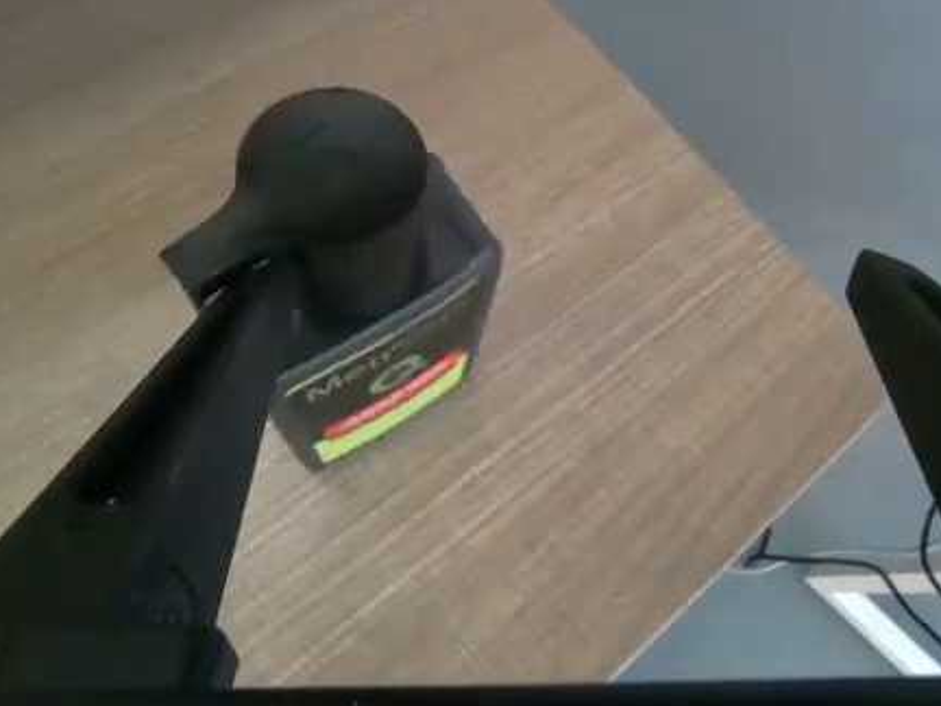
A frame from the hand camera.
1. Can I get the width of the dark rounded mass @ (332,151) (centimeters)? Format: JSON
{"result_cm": 3.0}
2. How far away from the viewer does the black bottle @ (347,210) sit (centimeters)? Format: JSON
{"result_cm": 11.4}
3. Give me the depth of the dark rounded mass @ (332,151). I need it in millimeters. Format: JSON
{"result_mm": 115}
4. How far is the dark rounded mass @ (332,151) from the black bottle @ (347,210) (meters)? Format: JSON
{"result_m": 0.010}
